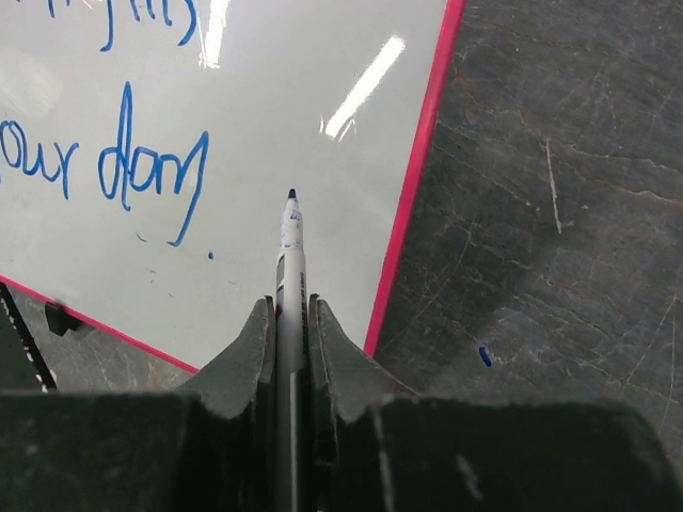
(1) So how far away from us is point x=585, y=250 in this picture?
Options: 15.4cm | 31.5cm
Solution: 31.5cm
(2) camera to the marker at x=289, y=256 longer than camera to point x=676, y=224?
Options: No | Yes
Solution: No
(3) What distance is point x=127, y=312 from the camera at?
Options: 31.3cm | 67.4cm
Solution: 31.3cm
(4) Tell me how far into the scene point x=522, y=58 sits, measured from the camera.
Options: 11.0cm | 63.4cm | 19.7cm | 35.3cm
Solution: 35.3cm
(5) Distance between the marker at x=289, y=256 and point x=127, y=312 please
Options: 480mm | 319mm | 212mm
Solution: 212mm
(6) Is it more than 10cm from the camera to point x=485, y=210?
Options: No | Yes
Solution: Yes
